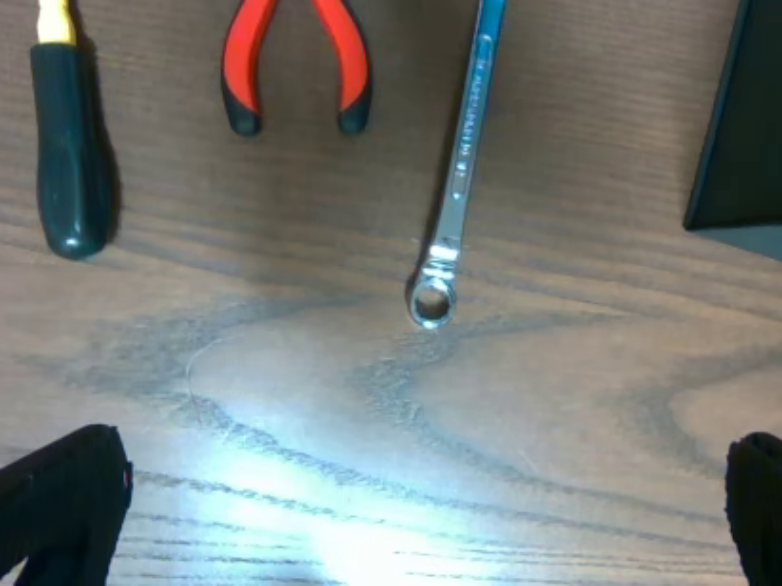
**Question:** In terms of horizontal position, is the screwdriver located at column 77, row 195 to the right of the gripper? True or false?
**Answer:** False

**Question:** which direction does the wrench located at column 432, row 292 need to be dragged to reach the screwdriver located at column 77, row 195, right or left?
**Answer:** Left

**Question:** Going by the picture alone, is the screwdriver located at column 77, row 195 up or down from the wrench located at column 432, row 292? One word.
**Answer:** Up

